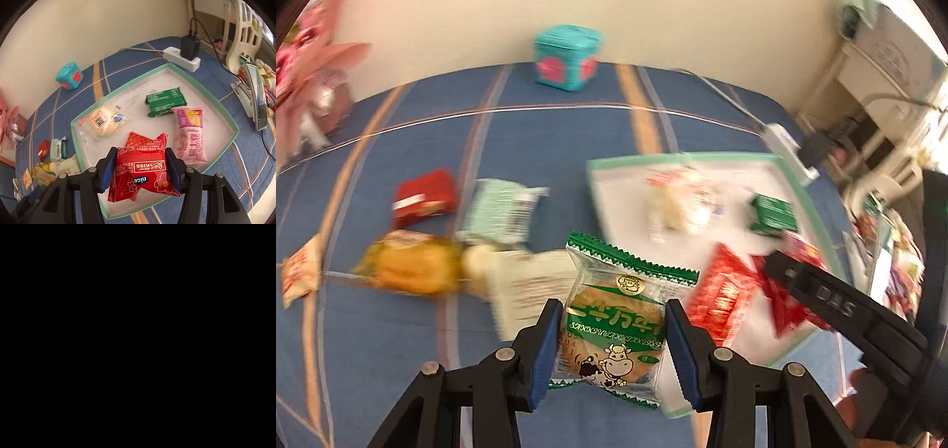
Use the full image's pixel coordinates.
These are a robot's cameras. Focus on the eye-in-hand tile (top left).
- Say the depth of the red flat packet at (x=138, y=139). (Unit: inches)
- 7.7 inches.
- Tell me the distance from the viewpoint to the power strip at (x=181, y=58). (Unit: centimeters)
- Roughly 24.8 centimeters from the viewpoint.
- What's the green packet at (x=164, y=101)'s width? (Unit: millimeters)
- Around 47 millimeters across.
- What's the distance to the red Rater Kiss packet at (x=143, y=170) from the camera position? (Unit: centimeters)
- Somewhere near 8.2 centimeters.
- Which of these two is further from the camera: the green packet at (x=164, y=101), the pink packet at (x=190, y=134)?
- That would be the green packet.
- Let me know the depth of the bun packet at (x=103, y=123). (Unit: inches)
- About 7.1 inches.
